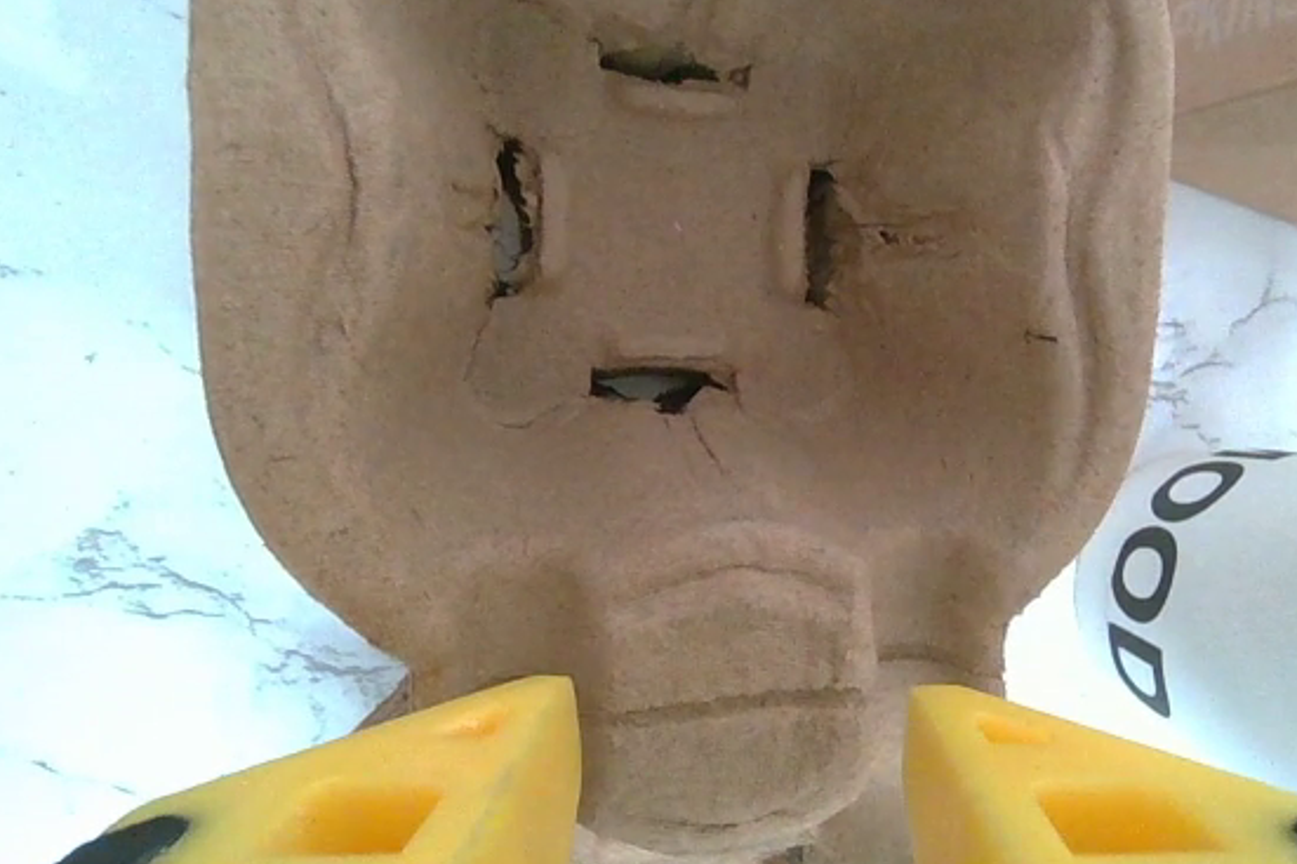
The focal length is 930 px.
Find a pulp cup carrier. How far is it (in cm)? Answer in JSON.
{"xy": [667, 269], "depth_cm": 14.4}
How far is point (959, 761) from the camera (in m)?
0.074
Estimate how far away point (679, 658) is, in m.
0.098
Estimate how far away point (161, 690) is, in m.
0.157
